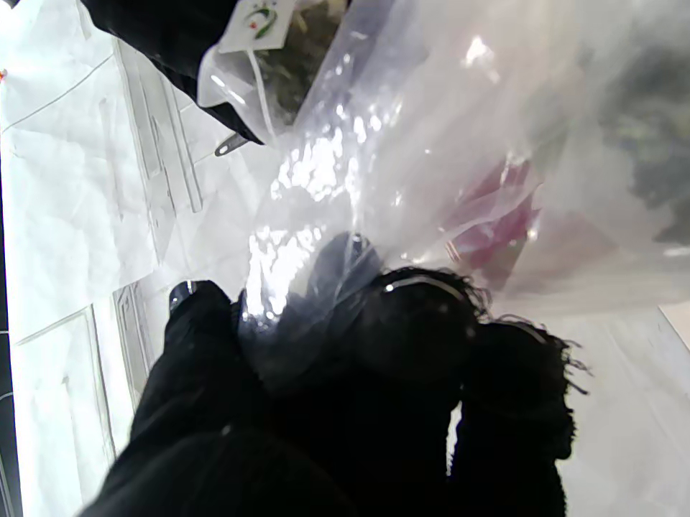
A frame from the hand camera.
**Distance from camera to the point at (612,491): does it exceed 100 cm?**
no

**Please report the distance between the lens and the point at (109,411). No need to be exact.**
It's 56 cm away.

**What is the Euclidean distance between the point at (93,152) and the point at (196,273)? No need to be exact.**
Best guess: 34 cm.

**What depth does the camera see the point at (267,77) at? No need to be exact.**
11 cm, roughly.

